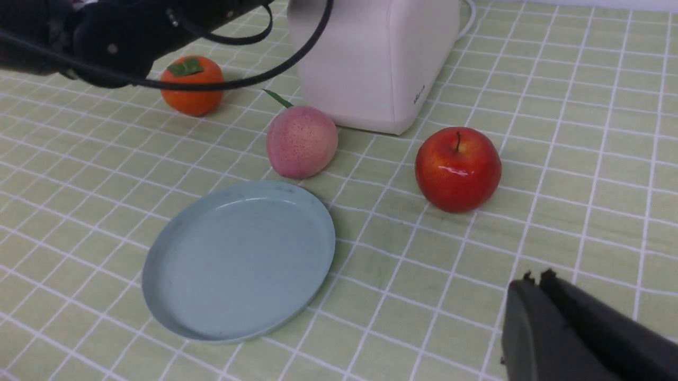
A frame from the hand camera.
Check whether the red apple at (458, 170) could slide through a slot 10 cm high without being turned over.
yes
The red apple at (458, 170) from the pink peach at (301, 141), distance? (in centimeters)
approximately 16.5 cm
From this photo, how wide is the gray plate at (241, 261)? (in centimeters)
approximately 18.8 cm
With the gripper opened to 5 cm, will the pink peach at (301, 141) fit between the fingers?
no
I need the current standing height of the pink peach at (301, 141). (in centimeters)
approximately 7.6 cm
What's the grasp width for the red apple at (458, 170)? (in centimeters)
approximately 7.8 cm
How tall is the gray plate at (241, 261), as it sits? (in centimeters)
approximately 1.5 cm
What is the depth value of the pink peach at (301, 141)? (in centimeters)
approximately 49.5 cm
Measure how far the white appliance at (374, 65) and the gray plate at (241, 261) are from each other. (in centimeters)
approximately 23.5 cm
